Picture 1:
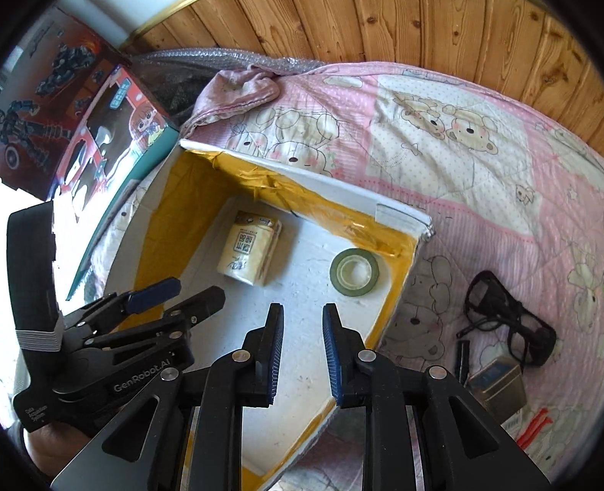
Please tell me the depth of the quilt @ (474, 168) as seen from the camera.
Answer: 219 mm
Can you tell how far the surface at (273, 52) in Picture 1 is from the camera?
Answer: 325 mm
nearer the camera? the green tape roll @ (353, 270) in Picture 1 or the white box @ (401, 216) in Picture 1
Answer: the white box
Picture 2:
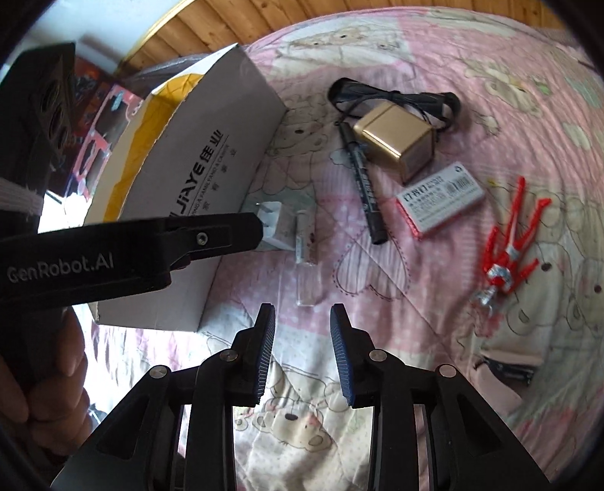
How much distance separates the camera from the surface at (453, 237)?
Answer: 156 mm
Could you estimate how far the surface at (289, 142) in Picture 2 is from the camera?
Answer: 257 mm
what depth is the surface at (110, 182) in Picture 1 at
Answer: 304 mm
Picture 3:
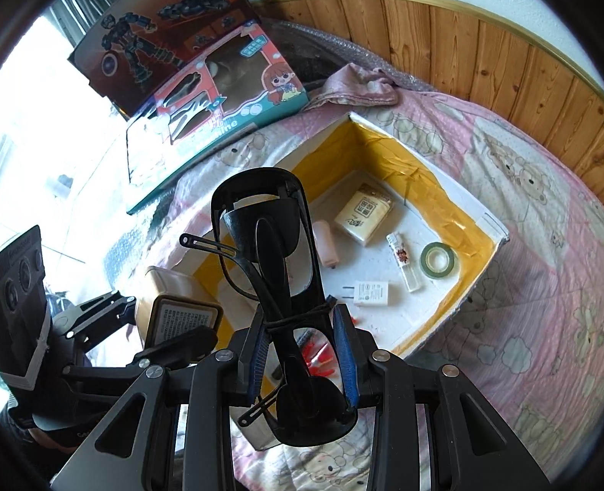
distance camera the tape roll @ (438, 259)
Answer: 271 mm
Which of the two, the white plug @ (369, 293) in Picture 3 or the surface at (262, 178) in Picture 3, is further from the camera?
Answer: the white plug @ (369, 293) in Picture 3
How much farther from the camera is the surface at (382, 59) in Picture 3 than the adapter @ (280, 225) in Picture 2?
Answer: 178 mm
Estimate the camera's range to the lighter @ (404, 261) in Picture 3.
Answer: 281 mm
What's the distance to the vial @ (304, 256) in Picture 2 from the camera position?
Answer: 193 mm
